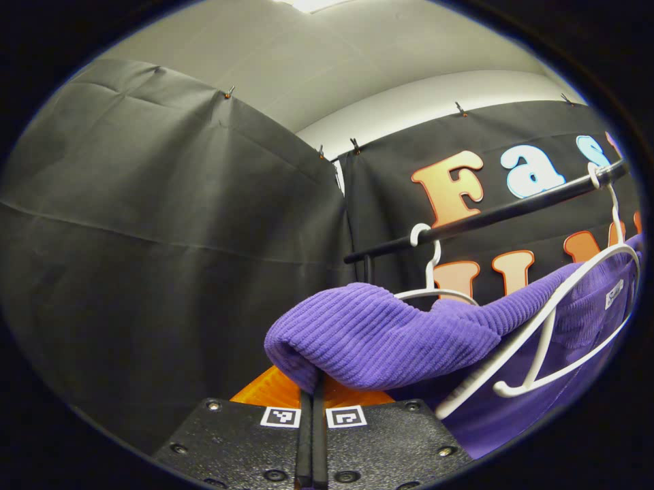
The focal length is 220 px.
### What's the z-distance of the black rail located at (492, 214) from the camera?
About 179 mm.

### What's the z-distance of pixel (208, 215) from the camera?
About 420 mm.

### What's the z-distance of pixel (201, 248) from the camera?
About 391 mm.

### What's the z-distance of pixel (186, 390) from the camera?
About 249 mm.

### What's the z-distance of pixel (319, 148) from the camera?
About 998 mm.

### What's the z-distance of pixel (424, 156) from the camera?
About 715 mm.

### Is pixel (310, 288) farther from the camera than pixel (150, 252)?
Yes.

